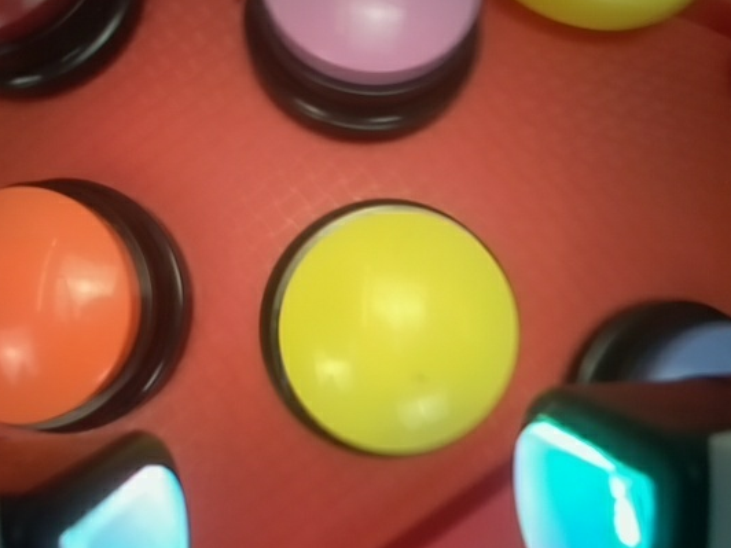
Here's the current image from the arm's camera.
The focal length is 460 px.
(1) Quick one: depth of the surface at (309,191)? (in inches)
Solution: 6.6
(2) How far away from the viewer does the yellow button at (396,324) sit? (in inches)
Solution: 5.1
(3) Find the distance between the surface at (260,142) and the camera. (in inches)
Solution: 6.6
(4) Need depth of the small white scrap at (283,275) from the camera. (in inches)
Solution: not in view
